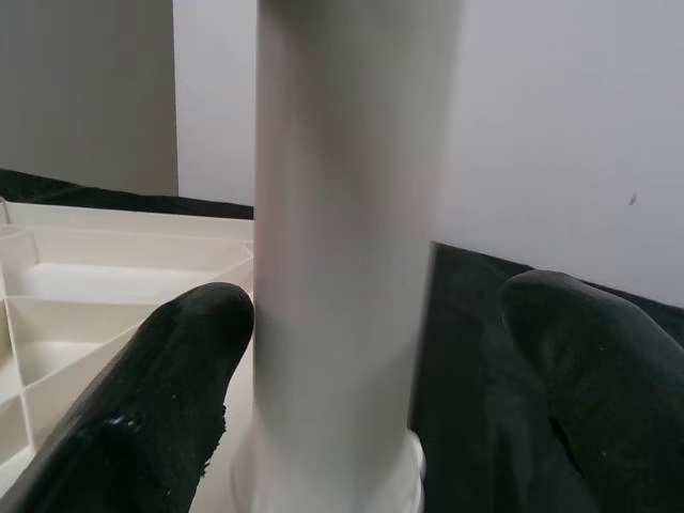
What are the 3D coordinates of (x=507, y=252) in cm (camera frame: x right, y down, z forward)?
(20.7, 0.2, 54.4)

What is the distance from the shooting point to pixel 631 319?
0.231 ft

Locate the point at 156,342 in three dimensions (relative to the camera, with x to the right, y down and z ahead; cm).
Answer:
(-3.0, 1.5, 6.9)

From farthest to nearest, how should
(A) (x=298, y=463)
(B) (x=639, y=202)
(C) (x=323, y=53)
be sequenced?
(B) (x=639, y=202) > (A) (x=298, y=463) > (C) (x=323, y=53)

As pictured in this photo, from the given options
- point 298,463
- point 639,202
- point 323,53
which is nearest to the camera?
point 323,53

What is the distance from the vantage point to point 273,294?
9.0 centimetres

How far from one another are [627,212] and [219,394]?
1.811 feet

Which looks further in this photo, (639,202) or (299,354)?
(639,202)

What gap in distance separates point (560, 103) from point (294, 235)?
49.6 centimetres

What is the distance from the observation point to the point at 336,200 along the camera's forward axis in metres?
0.079

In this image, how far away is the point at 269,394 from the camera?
0.099 metres

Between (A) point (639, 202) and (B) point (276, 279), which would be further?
(A) point (639, 202)

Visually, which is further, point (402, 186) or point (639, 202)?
point (639, 202)

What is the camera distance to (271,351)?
0.309 ft

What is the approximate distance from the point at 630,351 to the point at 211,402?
6.6 cm

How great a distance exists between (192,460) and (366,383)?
40mm

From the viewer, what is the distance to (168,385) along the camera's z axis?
6.4 centimetres

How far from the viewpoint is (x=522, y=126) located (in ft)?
1.613

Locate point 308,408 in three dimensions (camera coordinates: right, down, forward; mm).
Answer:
(-7, 34, 93)

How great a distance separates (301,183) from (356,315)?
0.094 ft

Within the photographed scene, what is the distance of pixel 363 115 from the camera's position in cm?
7.4

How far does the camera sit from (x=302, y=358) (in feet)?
0.297

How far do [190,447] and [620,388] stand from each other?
65mm
